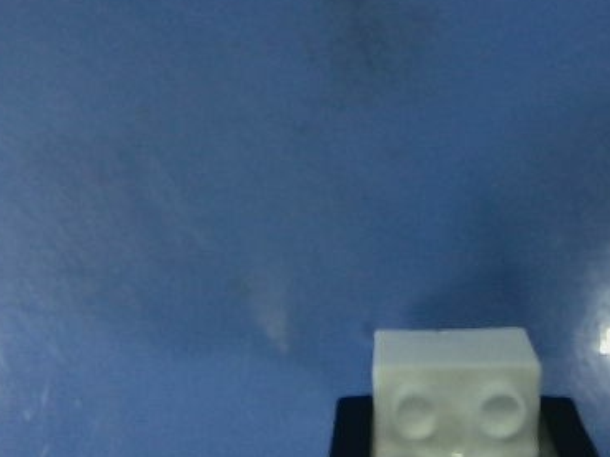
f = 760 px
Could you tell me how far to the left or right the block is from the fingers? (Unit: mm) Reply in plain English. Best guess: 2 millimetres left.
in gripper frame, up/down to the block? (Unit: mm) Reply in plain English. Target offset 13 millimetres up.
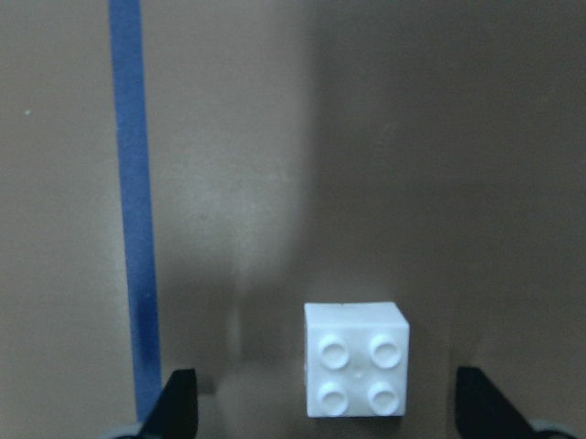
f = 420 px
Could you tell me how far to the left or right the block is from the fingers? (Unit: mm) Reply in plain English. Best guess: 8 millimetres right.
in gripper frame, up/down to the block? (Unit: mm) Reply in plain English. Target offset 20 millimetres up.
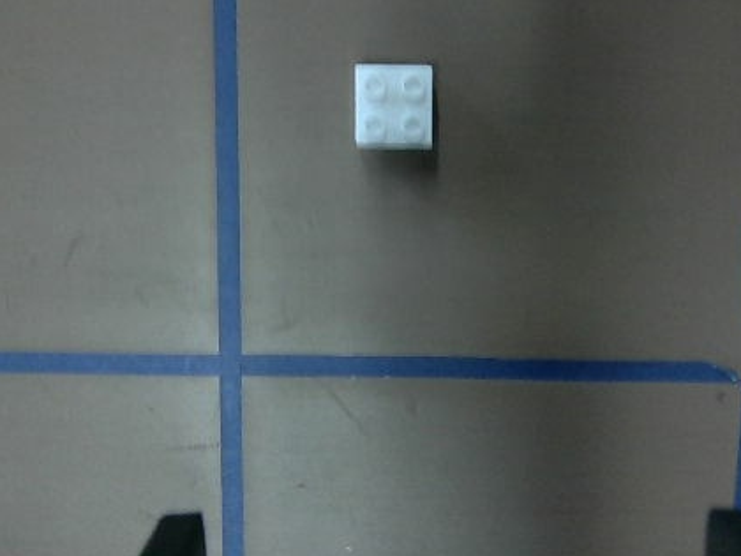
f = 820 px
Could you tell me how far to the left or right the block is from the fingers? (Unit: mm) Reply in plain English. Best guess: 15 millimetres left.
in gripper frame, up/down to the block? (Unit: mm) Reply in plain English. Target offset 93 millimetres up.
